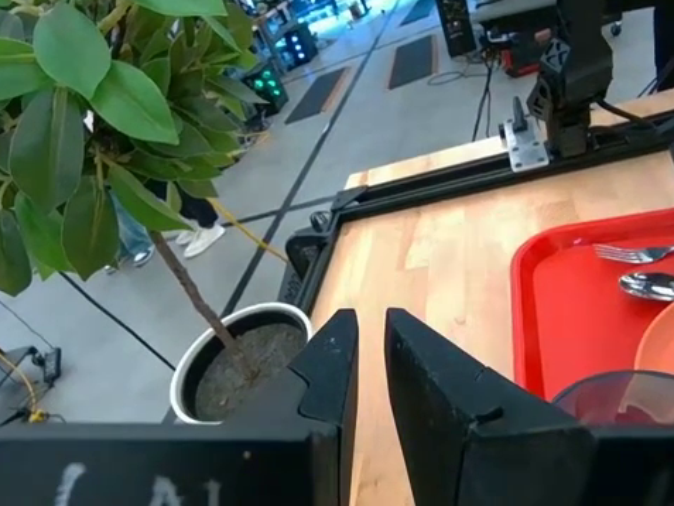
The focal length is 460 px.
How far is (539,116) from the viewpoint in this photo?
0.641 metres

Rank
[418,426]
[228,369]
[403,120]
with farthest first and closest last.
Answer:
[403,120] → [228,369] → [418,426]

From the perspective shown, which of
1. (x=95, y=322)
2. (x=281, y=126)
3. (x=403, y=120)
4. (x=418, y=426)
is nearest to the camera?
(x=418, y=426)

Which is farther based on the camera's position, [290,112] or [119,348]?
[290,112]

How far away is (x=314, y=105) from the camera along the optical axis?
4.601 meters

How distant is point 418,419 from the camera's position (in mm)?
78

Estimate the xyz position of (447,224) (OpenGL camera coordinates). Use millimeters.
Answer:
(159, 42, -667)

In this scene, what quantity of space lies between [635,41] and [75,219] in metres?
3.483

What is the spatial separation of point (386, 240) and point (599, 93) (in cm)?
33.7

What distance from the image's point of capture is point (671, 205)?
52.6 centimetres

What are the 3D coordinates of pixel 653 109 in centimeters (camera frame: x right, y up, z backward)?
(46.7, 21.2, -67.8)

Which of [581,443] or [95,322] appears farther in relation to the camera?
[95,322]

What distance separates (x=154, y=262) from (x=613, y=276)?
120.59 inches

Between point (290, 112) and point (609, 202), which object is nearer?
point (609, 202)

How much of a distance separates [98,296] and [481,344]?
3108mm

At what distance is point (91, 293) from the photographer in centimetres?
311.7

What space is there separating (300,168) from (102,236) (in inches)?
129.19

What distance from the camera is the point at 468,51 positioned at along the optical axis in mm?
3893

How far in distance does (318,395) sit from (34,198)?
0.537 ft

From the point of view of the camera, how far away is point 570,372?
410 millimetres

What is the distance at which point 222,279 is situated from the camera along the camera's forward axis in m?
2.573

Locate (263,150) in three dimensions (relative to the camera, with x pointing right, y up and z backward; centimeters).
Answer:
(-66.6, 92.4, -412.9)

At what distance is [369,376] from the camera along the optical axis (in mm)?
499
